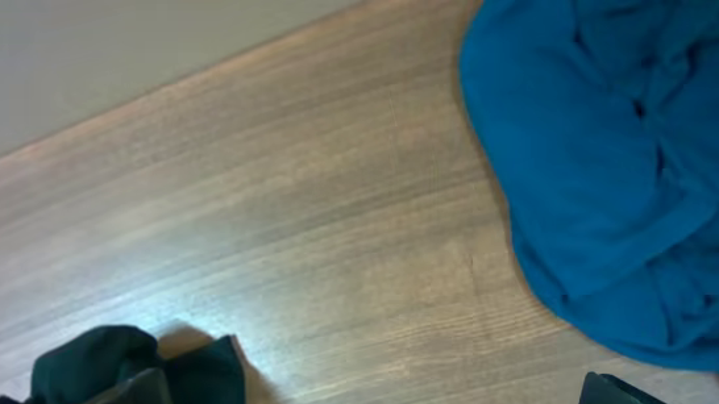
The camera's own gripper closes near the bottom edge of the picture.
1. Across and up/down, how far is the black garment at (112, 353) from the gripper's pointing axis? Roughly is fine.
Left 22 cm, down 16 cm
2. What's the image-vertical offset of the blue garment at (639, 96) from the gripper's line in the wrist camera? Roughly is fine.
Up 3 cm
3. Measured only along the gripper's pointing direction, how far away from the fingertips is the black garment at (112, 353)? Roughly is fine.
20 cm
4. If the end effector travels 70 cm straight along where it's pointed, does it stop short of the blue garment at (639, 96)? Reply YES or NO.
NO
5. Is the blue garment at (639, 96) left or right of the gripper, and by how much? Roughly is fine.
Right 21 cm
